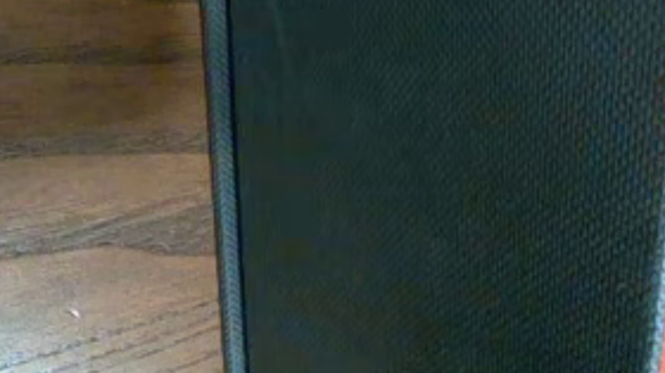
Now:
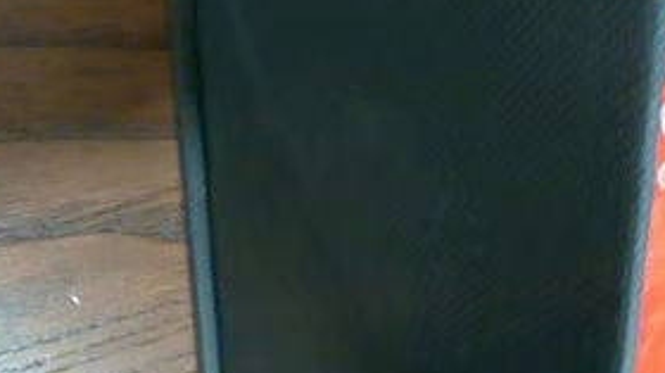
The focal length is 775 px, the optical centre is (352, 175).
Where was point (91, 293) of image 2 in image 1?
[91, 306]
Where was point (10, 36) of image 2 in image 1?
[7, 54]
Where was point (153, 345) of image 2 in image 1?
[153, 357]
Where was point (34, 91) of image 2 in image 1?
[31, 108]
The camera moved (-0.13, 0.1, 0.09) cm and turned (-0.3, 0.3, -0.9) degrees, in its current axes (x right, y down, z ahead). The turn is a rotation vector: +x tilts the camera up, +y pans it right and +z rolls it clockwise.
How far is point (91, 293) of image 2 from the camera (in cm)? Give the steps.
Same point in image 1: (91, 306)
Lens distortion: small
Without the rotation = (91, 306) rotated by (0.3, -0.3, 0.9) degrees = (85, 298)
Parallax in x = 85 - 91 = -6 px, too small to triangulate
Depth by eye ~ 11.8 cm
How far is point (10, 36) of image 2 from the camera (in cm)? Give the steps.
Same point in image 1: (7, 54)
Lens distortion: small
Without the rotation = (7, 54) rotated by (0.3, -0.3, 0.9) degrees = (4, 44)
Parallax in y = 44 - 36 = 8 px, too small to triangulate
Depth by eye ~ 10.2 cm
